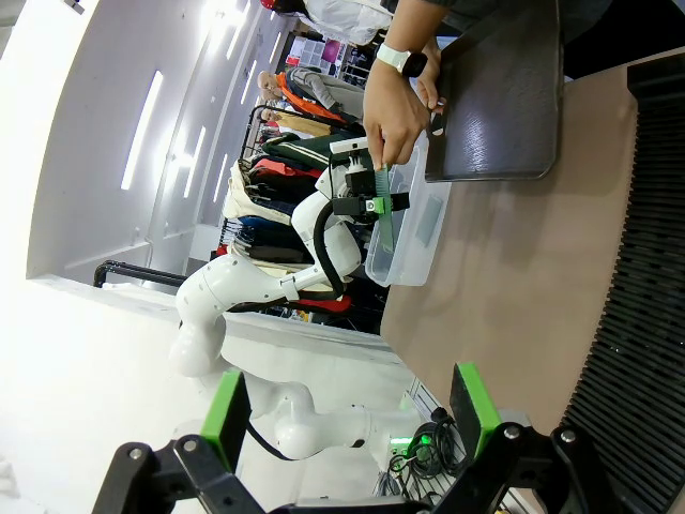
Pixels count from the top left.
<question>Of pixel <651, 351> and pixel <582, 267>, which one is farther from the camera?</question>
<answer>Pixel <582, 267></answer>
<question>How far off is pixel <546, 396> from pixel <84, 429>, in millimeters? No need to be exact.</question>
<answer>Approximately 1221 millimeters</answer>
<question>Is pixel <123, 361> in front of pixel <546, 396>, as seen from the camera? Reply YES or NO.</question>
<answer>NO</answer>
<question>How far from pixel <64, 440> is pixel <123, 361>, in millimeters? No need to be exact.</question>
<answer>Approximately 406 millimeters</answer>
<question>In three-dimensional space, how far apart are pixel <582, 267> and pixel <446, 209>, in millimeters? No need to be exact.</question>
<answer>Approximately 434 millimeters</answer>
<question>Which is closer to where the photo was taken from, pixel <446, 209> or pixel <64, 440>?</question>
<answer>Pixel <446, 209></answer>
<question>How far off is pixel <84, 429> from whoever took this picture, in millimeters? No need to be exact.</question>
<answer>Approximately 959 millimeters</answer>
